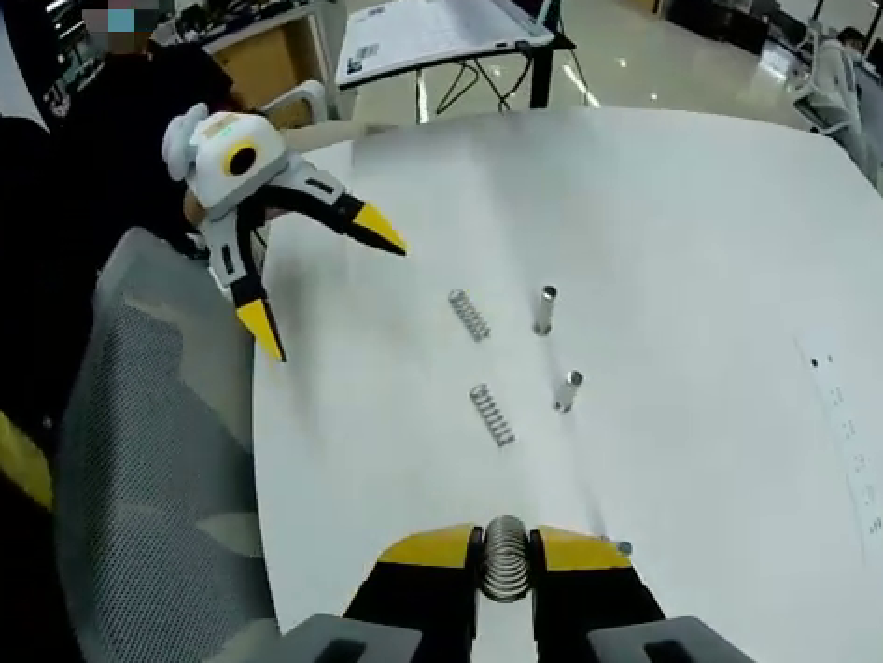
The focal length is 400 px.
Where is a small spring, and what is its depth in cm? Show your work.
Location: (491, 415)
Edges: (475, 387), (508, 443)
Size in pixels = √((508 − 475)² + (443 − 387)²) = 65 px
Physical size ≈ 5.4 cm
Distance = focal length × physical size / size in pixels = 400 × 5.4 / 65 = 33.2 cm
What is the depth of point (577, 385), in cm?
27.2
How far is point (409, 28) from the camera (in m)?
0.397
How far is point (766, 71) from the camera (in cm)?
275.6
